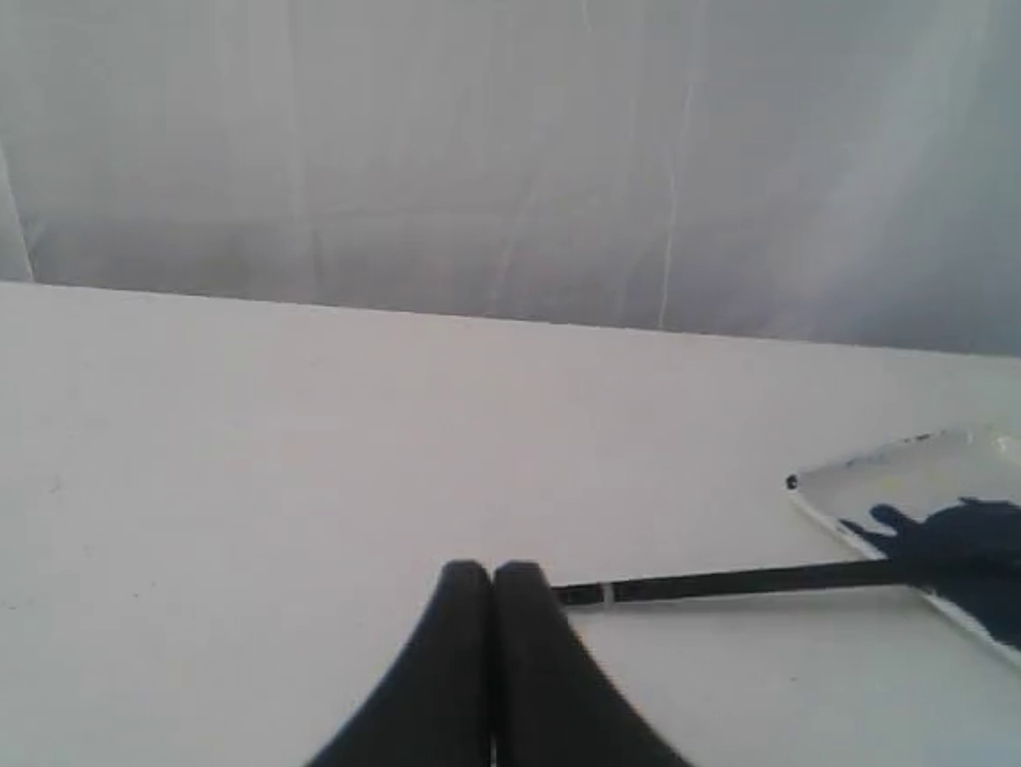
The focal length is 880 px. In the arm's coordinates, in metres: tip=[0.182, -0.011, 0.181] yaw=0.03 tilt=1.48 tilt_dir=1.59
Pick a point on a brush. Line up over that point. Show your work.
Brush: at (731, 581)
Spot straight below the gripper: below the image
Error right in the image ≈ 0.141 m
Error up in the image ≈ 0.251 m
Image right, in the arm's axes = (cos(yaw), sin(yaw)) = (cos(0.03), sin(0.03)) = (1.000, 0.030)
Image up, in the arm's axes = (-sin(yaw), cos(yaw)) = (-0.030, 1.000)
Move = error right · image right + error up · image up = 0.141 · (1.000, 0.030) + 0.251 · (-0.030, 1.000) = (0.133, 0.255) m
Target = tip + move = (0.182, -0.011) + (0.133, 0.255) = (0.315, 0.244) m
Length of the move = √(0.133² + 0.255²) = 0.288 m
Lined up already (within 0.02 m)? 0.288 ≥ 0.02, so no
